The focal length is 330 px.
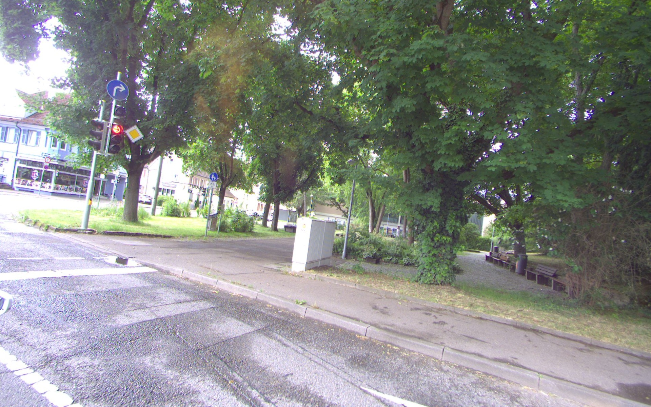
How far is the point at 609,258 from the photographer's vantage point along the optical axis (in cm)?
676

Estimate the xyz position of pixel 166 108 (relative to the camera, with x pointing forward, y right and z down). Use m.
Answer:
(11.87, -5.70, -3.55)

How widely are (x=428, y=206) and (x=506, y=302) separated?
9.93 ft

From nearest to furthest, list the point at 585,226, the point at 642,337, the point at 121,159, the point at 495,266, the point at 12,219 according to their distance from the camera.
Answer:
1. the point at 642,337
2. the point at 585,226
3. the point at 12,219
4. the point at 121,159
5. the point at 495,266

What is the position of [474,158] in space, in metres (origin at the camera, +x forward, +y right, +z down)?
(8.21, 3.61, -1.28)

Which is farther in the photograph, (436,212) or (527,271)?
(527,271)

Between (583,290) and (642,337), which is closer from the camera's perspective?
(642,337)

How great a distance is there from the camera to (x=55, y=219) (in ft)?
40.3

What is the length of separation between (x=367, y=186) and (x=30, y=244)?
795 cm

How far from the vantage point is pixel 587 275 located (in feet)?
24.3

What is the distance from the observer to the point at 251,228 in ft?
75.4

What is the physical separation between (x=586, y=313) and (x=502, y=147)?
4.30 meters

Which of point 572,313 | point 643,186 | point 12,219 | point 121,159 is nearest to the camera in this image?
point 572,313

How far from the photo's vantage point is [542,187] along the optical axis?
6.25 metres

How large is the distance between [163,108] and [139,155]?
4.90 metres

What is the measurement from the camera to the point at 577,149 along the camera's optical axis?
22.3ft

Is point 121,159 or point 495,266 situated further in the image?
point 495,266

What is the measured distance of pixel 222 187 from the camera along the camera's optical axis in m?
30.7

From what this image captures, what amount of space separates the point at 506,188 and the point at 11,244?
37.5 ft

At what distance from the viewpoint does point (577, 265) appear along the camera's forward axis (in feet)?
24.0

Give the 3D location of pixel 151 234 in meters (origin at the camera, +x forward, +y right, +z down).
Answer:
(12.47, -6.55, 0.80)

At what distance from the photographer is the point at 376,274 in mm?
9776

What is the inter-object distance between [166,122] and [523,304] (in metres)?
14.0
